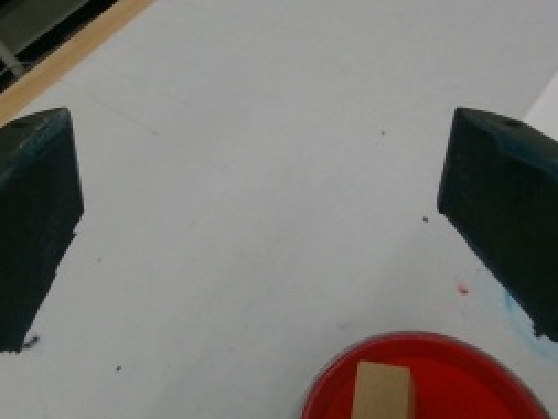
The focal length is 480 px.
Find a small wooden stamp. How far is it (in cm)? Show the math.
Location: (380, 395)
Endpoints: (354, 396), (414, 401)
Size in pixels = √((414 - 354)² + (401 - 396)²) = 60 px
Real size ≈ 1.7 cm
Depth = focal length · real size / size in pixels = 480 · 1.7 / 60 = 13.6 cm
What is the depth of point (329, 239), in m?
0.22
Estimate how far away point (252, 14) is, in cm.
37.1
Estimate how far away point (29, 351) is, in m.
0.23
